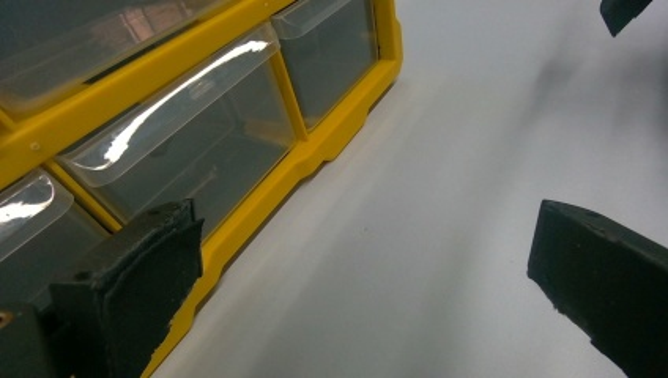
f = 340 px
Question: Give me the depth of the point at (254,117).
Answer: approximately 19.7 cm

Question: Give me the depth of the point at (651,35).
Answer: approximately 28.9 cm

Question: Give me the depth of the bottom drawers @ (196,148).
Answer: approximately 16.9 cm

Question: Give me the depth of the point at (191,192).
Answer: approximately 17.3 cm

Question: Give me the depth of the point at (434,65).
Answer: approximately 32.6 cm

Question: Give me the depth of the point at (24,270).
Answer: approximately 12.2 cm

